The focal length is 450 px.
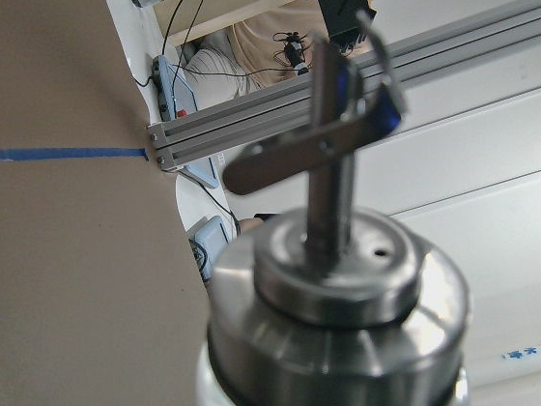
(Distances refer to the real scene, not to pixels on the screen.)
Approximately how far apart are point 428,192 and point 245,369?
8.286 ft

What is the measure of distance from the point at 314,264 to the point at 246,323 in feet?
0.094

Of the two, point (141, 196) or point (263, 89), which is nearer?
point (141, 196)

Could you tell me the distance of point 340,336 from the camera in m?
0.135

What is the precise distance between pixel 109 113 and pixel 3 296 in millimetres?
287

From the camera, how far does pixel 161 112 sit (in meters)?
1.018

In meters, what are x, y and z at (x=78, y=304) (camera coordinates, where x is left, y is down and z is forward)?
(0.158, 0.083, 0.370)

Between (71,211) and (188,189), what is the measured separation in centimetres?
65.3

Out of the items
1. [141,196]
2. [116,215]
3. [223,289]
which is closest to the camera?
[223,289]

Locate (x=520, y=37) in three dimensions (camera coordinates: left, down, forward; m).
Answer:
(-0.304, -0.202, 0.539)

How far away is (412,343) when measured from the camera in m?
0.134

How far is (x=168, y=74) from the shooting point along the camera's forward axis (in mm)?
1058

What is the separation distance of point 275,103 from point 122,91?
0.202 metres

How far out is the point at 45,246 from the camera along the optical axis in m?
0.354

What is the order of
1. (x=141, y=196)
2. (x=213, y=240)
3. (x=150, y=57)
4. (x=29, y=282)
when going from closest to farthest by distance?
(x=29, y=282), (x=141, y=196), (x=213, y=240), (x=150, y=57)

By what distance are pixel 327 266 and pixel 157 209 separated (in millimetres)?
468

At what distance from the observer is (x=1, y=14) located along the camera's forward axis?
39.1cm

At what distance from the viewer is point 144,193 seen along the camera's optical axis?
559 millimetres

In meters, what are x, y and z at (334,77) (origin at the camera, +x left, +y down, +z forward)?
(-0.020, -0.040, 0.142)

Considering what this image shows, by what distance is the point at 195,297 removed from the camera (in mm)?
618

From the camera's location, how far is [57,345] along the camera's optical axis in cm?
33.2

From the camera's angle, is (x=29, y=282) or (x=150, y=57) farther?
(x=150, y=57)

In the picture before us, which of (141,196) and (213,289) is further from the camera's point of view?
(141,196)
